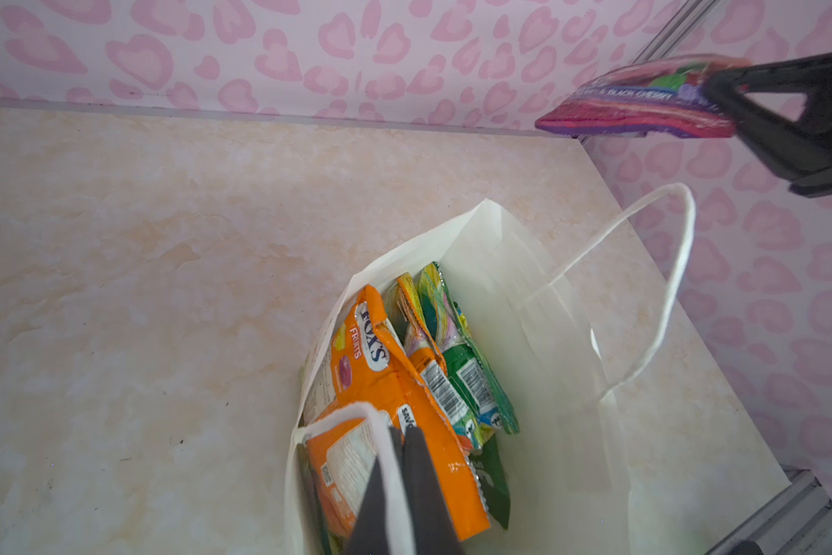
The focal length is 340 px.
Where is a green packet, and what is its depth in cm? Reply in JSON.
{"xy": [474, 380], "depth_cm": 24.6}
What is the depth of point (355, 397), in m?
0.192
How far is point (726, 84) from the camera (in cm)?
22.4
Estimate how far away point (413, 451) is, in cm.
8.2
